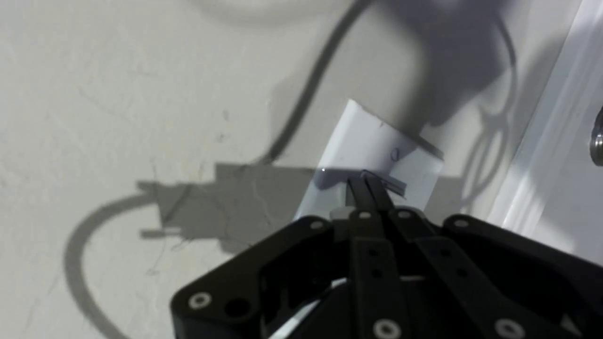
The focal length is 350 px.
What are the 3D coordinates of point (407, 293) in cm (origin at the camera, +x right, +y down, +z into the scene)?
(2.7, 3.2, 9.0)

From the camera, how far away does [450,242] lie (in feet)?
0.340

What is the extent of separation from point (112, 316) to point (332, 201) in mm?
107

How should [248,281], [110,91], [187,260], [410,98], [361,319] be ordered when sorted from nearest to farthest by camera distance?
1. [361,319]
2. [248,281]
3. [110,91]
4. [187,260]
5. [410,98]

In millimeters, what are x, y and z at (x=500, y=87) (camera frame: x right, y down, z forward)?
(128, -54, 224)

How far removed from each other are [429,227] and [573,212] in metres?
0.288

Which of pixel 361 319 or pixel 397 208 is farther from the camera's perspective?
pixel 397 208

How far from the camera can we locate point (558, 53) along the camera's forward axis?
247 mm

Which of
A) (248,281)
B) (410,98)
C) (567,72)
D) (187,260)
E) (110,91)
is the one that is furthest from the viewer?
(567,72)

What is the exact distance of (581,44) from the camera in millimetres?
242

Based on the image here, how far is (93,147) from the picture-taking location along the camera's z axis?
126 mm

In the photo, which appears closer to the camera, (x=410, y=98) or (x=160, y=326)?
(x=160, y=326)

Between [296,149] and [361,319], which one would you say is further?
[296,149]

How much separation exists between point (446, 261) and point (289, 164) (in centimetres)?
8.7

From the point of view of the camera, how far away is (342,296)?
0.090 m

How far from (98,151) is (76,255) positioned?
1.59 inches

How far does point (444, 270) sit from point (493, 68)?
6.97 inches

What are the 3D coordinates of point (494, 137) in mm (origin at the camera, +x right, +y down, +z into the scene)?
(128, -22, 231)

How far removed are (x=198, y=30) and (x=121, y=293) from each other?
109 mm

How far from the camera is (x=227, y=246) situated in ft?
0.513

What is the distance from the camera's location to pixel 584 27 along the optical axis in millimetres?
244

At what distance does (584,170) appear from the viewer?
0.315 metres

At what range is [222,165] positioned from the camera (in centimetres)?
14.9
